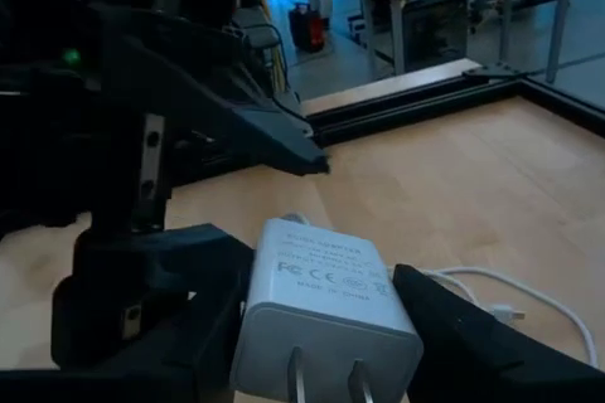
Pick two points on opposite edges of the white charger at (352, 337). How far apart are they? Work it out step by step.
Real span ≈ 3.6 cm
Opposite edges: (243, 314), (422, 352)
Apparent span = √((422 − 243)² + (352 − 314)²) = 183 px
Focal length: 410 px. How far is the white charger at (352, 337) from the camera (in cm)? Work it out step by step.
Depth = focal length × real span ÷ apparent span = 410 × 3.6 ÷ 183 = 8.1 cm
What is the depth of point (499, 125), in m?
0.50
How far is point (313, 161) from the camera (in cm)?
12.1
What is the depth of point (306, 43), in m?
4.01
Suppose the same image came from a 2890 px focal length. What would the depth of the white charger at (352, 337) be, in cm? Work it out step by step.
Depth = focal length × real span ÷ apparent span = 2890 × 3.6 ÷ 183 = 56.9 cm
